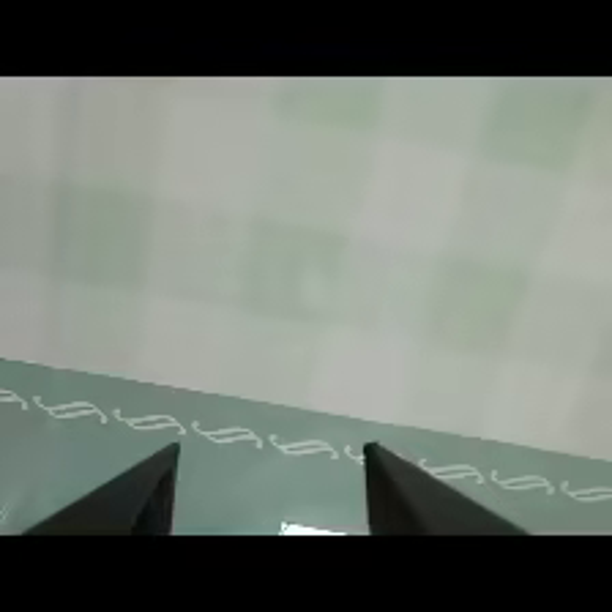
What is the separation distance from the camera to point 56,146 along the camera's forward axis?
244mm

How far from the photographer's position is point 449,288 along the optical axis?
26.6cm

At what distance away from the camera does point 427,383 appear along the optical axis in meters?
0.28

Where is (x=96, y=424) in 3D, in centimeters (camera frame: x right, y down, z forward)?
(-7.6, 3.8, 28.2)

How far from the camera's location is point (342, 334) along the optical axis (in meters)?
0.27

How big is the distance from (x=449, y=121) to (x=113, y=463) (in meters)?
0.20

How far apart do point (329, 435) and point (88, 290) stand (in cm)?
12.4

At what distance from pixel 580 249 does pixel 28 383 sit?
0.24 meters

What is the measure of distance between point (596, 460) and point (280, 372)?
0.510ft

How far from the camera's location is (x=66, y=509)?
144 mm

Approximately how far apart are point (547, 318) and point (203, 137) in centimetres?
16.4

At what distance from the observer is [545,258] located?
0.26m

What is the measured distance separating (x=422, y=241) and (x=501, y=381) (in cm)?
7.5

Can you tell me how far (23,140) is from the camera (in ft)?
0.80

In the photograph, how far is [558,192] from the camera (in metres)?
0.26

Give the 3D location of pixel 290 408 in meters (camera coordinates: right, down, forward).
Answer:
(0.012, 0.031, 0.283)

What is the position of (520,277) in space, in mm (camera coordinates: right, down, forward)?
(108, -27, 264)

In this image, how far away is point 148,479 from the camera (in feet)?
0.53
